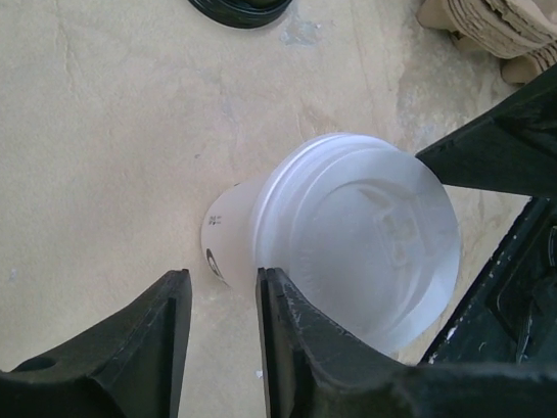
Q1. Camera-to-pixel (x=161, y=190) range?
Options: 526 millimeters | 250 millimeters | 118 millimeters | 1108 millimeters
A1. 250 millimeters

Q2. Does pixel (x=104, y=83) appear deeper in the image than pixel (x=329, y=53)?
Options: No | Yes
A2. No

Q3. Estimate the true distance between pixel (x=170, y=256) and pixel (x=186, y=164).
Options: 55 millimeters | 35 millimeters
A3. 55 millimeters

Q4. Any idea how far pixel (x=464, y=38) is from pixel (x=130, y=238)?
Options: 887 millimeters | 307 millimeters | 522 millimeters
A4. 307 millimeters

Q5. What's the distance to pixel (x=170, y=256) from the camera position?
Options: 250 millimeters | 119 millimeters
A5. 250 millimeters

